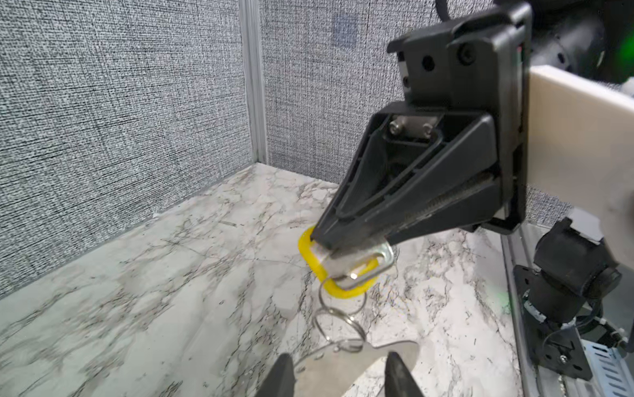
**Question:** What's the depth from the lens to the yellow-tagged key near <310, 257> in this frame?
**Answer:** roughly 4.6 inches

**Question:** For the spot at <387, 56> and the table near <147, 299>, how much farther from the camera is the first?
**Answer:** roughly 9.2 inches

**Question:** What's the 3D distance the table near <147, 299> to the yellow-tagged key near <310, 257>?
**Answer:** roughly 16.5 inches

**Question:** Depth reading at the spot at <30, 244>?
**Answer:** roughly 18.9 inches

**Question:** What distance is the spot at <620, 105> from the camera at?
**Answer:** roughly 3.1 inches

